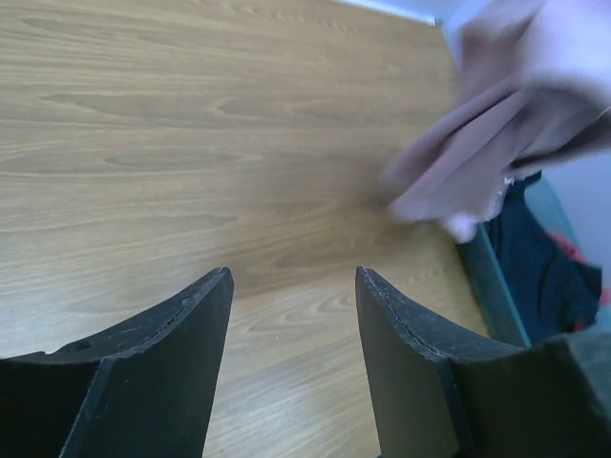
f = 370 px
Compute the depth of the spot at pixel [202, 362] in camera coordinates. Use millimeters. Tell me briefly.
From the lens, the spot at pixel [202, 362] is about 108 millimeters away.

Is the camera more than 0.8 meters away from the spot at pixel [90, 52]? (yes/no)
no

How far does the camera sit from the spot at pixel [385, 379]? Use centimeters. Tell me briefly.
Seen from the camera, the spot at pixel [385, 379] lies at a depth of 10 centimeters.

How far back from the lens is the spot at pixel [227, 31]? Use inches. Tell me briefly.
The distance from the camera to the spot at pixel [227, 31] is 21 inches.

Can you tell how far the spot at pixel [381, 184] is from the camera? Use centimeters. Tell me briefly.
Looking through the camera, the spot at pixel [381, 184] is about 58 centimeters away.

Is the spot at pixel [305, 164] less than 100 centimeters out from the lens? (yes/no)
yes

